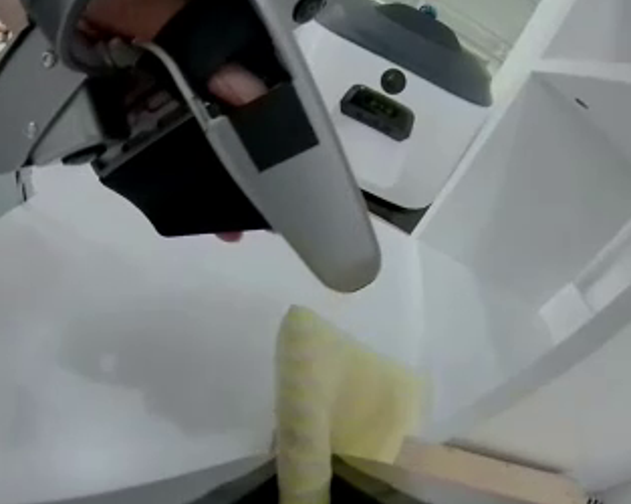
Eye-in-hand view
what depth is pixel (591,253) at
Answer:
33.8 cm.
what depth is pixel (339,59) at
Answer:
62.4 cm.
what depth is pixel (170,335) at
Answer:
17.0 cm.
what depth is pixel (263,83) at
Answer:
7.1 cm.
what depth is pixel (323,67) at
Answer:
63.9 cm.
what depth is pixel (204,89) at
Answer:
7.3 cm.
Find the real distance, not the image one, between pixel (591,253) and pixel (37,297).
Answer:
58.5 cm.
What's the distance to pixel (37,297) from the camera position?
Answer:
15.0 cm.
